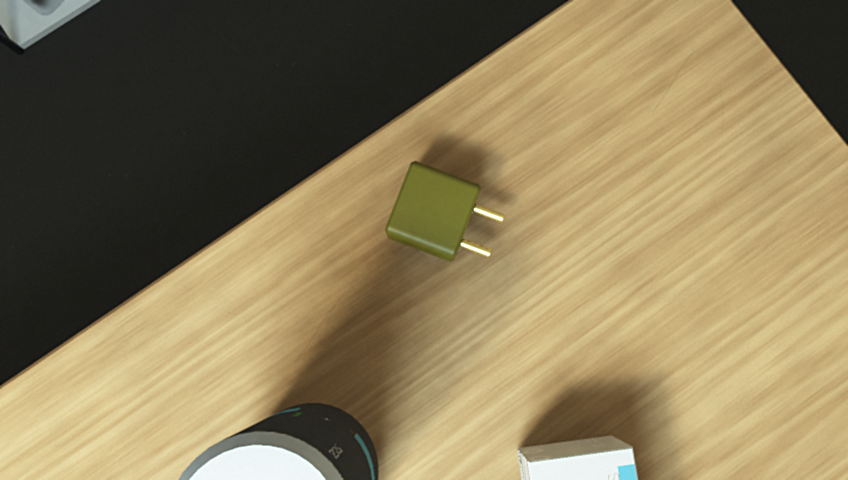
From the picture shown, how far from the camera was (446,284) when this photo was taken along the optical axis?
0.375 m

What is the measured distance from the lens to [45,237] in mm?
1256

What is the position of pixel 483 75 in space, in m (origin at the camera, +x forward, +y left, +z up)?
(0.390, -0.032, 0.088)

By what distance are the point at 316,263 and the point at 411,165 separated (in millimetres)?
72

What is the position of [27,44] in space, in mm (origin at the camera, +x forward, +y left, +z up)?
(1297, 709, 350)

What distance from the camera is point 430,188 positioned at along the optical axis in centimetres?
35.6

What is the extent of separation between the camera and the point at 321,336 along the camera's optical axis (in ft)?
1.219

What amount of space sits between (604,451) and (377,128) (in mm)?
1011

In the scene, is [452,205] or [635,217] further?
[635,217]

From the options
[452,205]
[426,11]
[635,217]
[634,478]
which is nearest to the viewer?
[634,478]

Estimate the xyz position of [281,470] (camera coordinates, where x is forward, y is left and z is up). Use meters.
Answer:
(0.244, 0.048, -0.078)

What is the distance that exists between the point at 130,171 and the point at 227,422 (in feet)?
3.340

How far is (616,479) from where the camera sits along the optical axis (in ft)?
1.060

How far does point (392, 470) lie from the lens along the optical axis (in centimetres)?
36.2

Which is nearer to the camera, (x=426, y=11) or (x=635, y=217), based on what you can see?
(x=635, y=217)

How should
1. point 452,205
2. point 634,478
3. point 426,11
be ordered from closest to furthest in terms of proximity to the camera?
point 634,478 → point 452,205 → point 426,11

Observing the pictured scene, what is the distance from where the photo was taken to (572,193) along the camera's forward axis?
38.1 cm

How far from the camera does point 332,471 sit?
0.811 feet

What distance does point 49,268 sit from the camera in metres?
1.249

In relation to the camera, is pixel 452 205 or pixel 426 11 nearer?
pixel 452 205

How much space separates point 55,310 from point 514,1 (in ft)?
3.176

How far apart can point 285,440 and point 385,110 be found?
1.078m

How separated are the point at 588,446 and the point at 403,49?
41.70 inches
